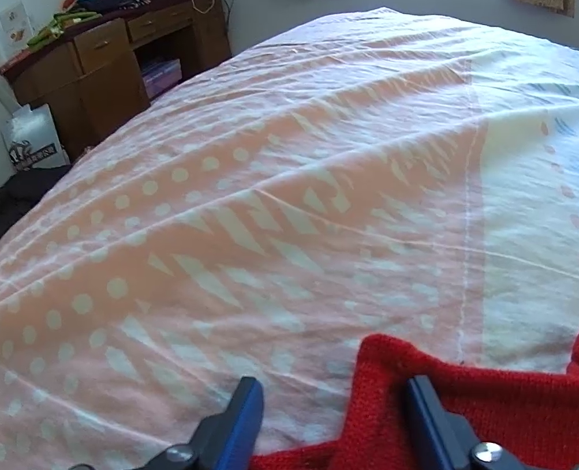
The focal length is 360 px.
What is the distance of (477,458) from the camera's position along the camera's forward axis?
5.9 cm

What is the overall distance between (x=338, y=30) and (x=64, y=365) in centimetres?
73.2

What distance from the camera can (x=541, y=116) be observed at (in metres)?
0.27

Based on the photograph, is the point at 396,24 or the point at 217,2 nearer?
the point at 396,24

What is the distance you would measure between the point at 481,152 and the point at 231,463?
0.23 meters

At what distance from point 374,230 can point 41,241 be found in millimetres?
213

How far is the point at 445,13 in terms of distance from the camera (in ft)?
4.84

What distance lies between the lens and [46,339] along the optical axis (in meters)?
0.13

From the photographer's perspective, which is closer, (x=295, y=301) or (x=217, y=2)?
(x=295, y=301)

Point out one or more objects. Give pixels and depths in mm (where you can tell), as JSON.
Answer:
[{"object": "desk", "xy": [110, 64], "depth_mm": 1205}, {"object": "white bag", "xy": [35, 142]}]

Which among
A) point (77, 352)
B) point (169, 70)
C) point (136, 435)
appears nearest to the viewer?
point (136, 435)

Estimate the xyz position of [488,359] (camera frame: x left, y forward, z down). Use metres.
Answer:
(-0.076, 0.114, 0.046)

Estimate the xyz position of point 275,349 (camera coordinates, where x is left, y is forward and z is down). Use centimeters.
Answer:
(0.6, 12.7, 4.2)

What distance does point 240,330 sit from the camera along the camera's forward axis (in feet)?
0.44

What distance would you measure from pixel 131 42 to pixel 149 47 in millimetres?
322

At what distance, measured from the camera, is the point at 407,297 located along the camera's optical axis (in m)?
0.14

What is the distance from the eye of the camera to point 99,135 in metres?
1.27

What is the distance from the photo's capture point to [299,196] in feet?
0.57
